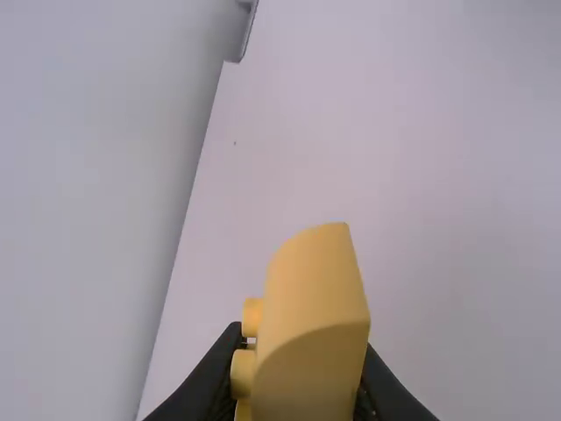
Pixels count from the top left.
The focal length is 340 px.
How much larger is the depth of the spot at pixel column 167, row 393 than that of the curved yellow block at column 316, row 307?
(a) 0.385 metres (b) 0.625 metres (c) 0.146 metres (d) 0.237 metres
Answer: (a) 0.385 metres
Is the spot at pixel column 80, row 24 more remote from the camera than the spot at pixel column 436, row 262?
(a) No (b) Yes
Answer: (b) Yes
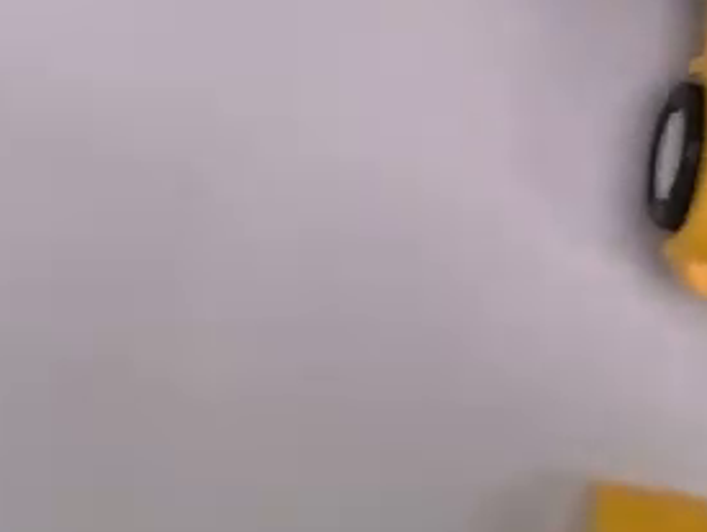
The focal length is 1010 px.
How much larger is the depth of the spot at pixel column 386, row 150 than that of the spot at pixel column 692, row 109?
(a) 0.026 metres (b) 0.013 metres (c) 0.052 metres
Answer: (a) 0.026 metres
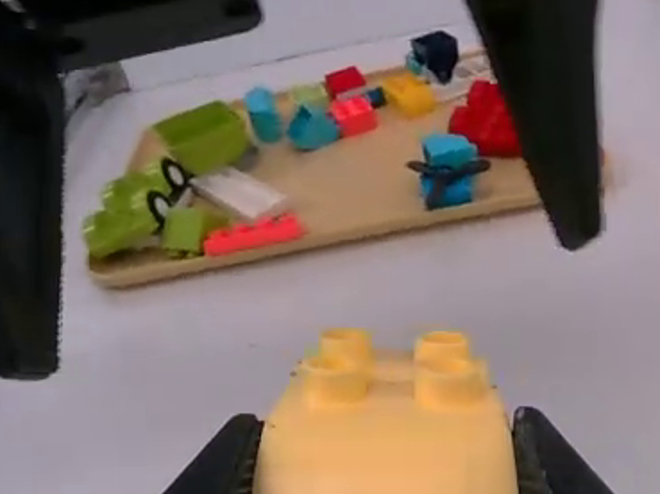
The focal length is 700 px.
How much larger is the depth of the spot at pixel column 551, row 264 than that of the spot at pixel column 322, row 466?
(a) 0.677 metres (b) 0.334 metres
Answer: (b) 0.334 metres
